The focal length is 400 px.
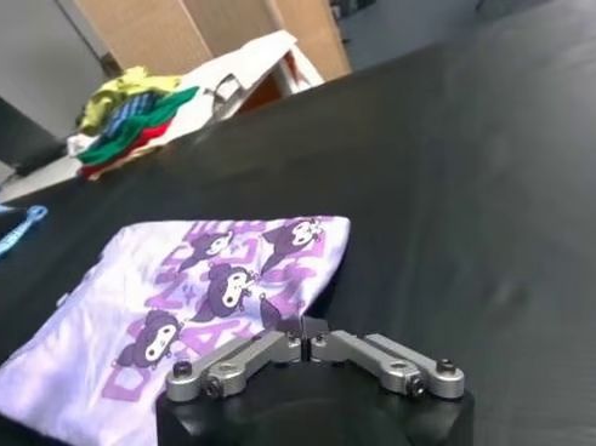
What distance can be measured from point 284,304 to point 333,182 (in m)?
0.156

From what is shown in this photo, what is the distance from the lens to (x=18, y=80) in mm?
3271

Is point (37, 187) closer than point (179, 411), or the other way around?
point (179, 411)

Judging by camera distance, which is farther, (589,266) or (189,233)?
(189,233)

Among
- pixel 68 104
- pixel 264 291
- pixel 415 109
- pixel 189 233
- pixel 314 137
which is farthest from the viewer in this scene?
pixel 68 104

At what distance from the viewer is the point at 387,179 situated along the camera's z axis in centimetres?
33.0

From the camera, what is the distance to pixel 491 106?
0.339m

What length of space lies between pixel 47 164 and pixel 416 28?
2.845m

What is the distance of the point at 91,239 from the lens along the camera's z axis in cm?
55.8

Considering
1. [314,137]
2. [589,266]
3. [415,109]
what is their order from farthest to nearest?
[314,137], [415,109], [589,266]

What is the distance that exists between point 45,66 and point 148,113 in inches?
135.67

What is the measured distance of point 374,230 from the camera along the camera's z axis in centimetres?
29.1

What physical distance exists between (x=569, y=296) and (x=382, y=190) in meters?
0.157

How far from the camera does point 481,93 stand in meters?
0.361

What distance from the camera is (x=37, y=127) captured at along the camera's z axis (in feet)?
4.075

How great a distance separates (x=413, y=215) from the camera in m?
0.284

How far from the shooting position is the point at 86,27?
12.748ft

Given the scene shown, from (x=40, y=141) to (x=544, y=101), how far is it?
1.447 metres

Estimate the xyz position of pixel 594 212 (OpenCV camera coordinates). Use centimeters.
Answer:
(15.8, -0.5, 21.8)

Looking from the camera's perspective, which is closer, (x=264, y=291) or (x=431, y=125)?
(x=264, y=291)

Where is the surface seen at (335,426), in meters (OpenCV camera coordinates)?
(0.012, 0.065, 0.127)

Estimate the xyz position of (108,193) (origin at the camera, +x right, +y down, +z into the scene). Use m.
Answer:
(-0.340, -0.053, 0.700)

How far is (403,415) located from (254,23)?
89.07 inches
